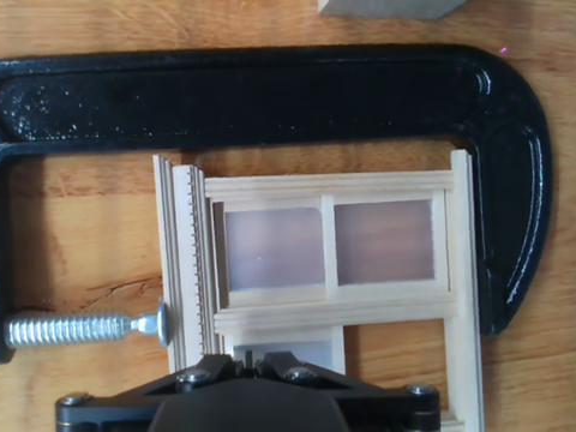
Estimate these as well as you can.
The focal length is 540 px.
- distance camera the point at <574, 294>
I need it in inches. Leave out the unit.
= 11.7
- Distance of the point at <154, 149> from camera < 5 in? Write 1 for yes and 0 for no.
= 0
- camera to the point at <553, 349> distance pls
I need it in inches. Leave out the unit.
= 11.8
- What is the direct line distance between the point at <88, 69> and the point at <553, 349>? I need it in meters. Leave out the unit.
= 0.275
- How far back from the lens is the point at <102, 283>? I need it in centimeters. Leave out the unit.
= 26.1
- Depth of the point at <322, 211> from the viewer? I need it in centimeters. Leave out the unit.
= 26.7
